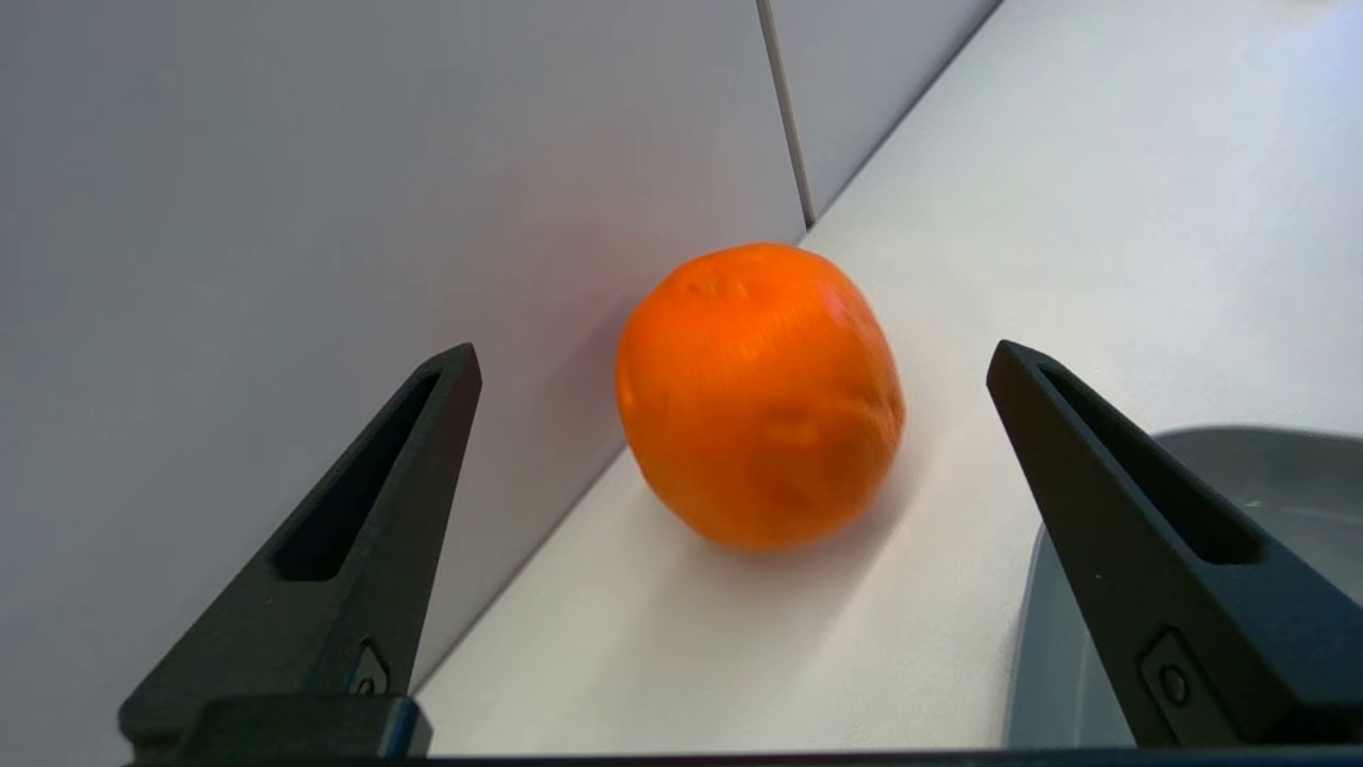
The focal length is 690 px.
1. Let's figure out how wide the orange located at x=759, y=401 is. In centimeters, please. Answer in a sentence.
The width of the orange located at x=759, y=401 is 7.0 centimeters.
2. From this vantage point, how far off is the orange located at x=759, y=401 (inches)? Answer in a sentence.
The distance from the camera to the orange located at x=759, y=401 is 6.1 inches.
